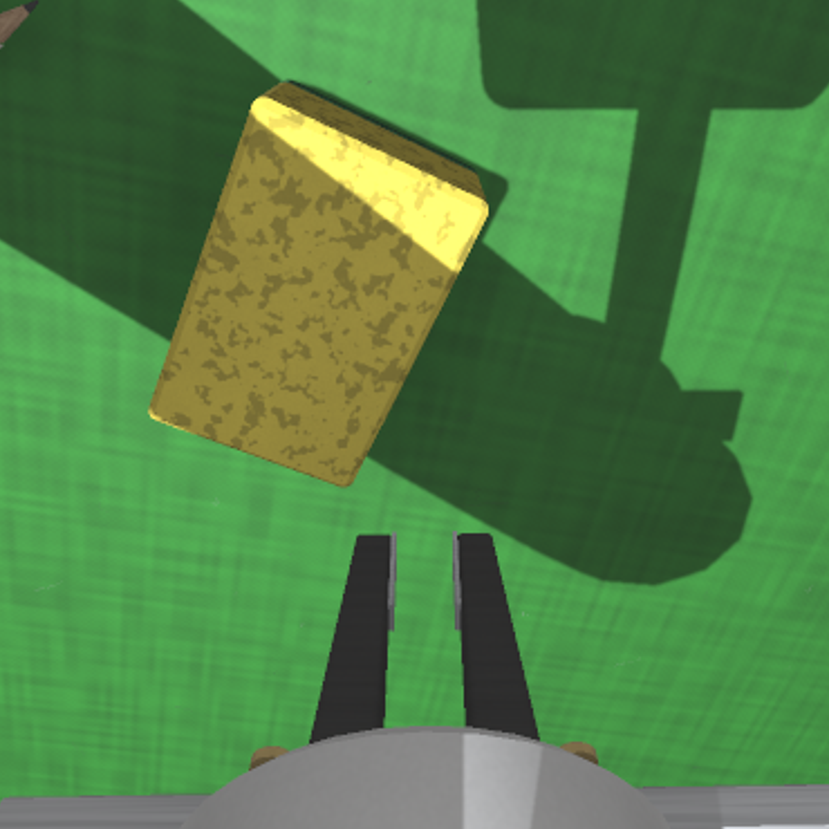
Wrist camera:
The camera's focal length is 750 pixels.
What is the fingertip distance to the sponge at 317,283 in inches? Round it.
Roughly 3 in.
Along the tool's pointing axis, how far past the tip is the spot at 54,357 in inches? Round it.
Roughly 4 in.
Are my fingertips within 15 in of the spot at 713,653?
Yes.
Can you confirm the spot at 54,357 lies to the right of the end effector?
No.
